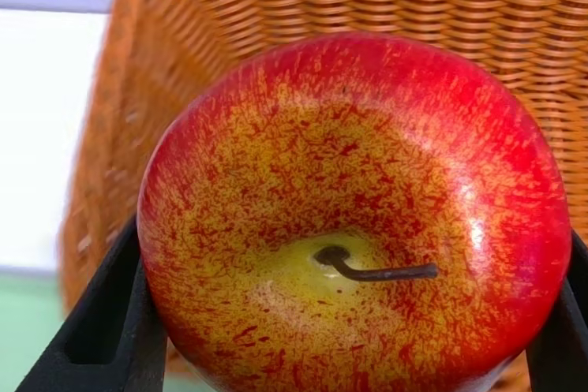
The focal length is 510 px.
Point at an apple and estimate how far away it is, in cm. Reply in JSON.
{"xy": [353, 161], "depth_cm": 7.6}
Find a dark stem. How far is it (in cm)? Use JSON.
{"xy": [332, 255], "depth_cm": 8.2}
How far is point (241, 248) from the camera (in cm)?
8.1
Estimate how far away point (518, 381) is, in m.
0.17
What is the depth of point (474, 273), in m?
0.08
